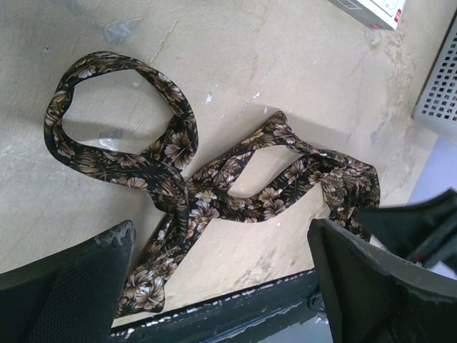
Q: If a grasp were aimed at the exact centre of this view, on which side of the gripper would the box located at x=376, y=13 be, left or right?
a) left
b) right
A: b)
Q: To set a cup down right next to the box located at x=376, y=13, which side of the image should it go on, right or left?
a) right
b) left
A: a)
